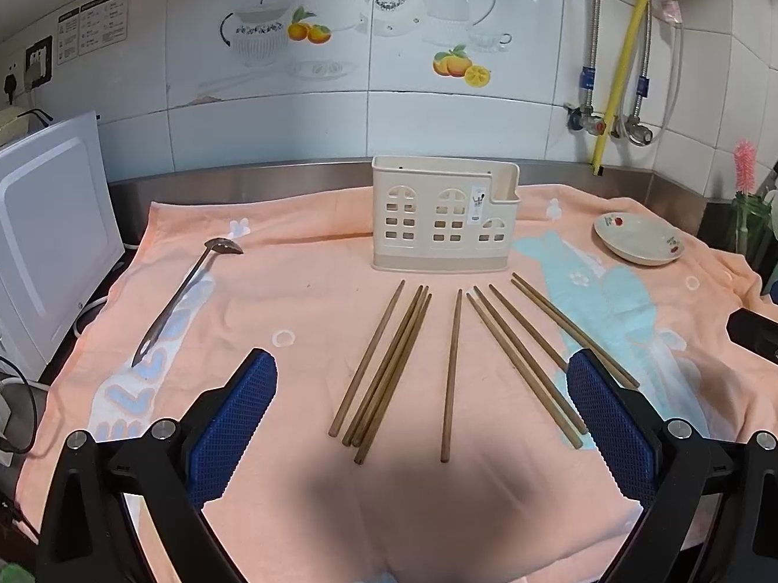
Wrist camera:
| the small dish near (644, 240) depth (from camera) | 60.0 cm |
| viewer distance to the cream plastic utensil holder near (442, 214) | 45.3 cm |
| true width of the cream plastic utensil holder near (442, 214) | 18.7 cm |
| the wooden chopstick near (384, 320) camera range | 39.5 cm |
